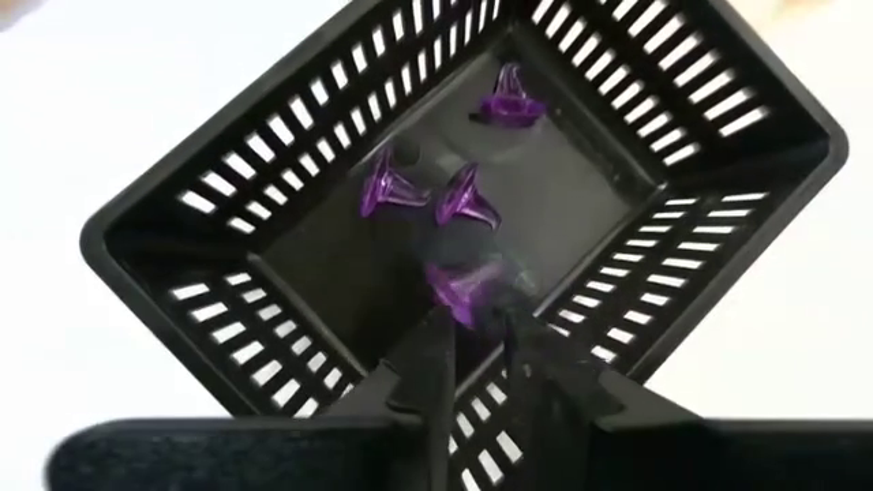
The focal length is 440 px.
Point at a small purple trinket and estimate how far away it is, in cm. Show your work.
Position in the image: (461, 202)
Endpoints: (436, 216), (481, 196)
Size in the image = √((481 - 436)² + (216 - 196)²) = 49 px
Real size ≈ 1.7 cm
Depth = focal length · real size / size in the image = 440 · 1.7 / 49 = 15.3 cm
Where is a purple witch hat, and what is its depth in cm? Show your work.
Position in the image: (510, 109)
Endpoints: (495, 87), (532, 124)
Size in the image = √((532 - 495)² + (124 - 87)²) = 52 px
Real size ≈ 1.8 cm
Depth = focal length · real size / size in the image = 440 · 1.8 / 52 = 15.2 cm
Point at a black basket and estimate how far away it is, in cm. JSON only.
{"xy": [684, 149], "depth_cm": 14.6}
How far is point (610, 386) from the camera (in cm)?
6.7
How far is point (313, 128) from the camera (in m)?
0.12
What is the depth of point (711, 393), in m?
0.16
